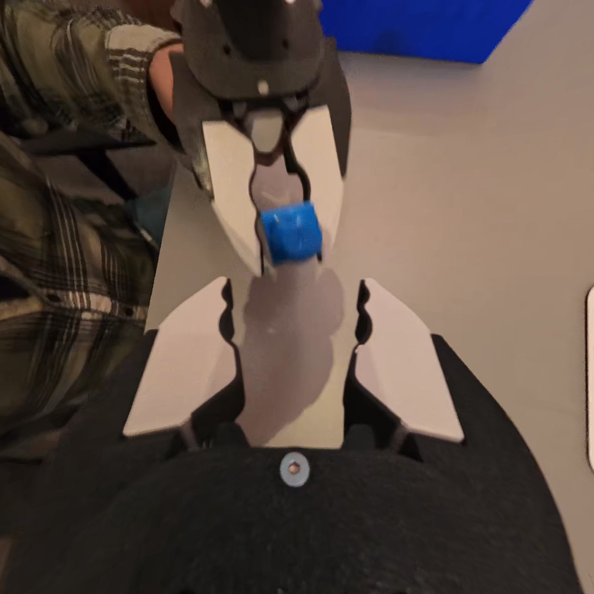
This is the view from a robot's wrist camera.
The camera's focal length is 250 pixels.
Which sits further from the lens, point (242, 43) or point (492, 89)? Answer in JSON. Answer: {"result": "point (492, 89)"}
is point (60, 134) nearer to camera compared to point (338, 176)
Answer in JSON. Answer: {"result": false}
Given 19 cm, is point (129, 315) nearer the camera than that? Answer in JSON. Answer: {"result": false}
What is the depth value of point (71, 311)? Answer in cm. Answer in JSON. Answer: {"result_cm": 29}
